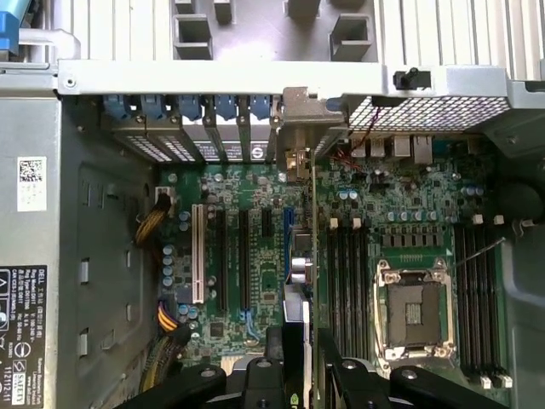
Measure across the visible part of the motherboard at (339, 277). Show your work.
True span ≈ 31.7 cm
Edge pixels: (160, 286), (499, 270)
Apparent span = √((499 − 160)² + (286 − 270)²) = 339 px
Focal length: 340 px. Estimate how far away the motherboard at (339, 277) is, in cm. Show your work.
Depth = focal length × true span ÷ apparent span = 340 × 31.7 ÷ 339 = 31.8 cm
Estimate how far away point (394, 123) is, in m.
0.26
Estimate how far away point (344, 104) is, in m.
0.20
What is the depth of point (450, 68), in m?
0.17
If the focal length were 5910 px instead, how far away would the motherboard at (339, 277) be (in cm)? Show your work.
Depth = focal length × true span ÷ apparent span = 5910 × 31.7 ÷ 339 = 552.6 cm
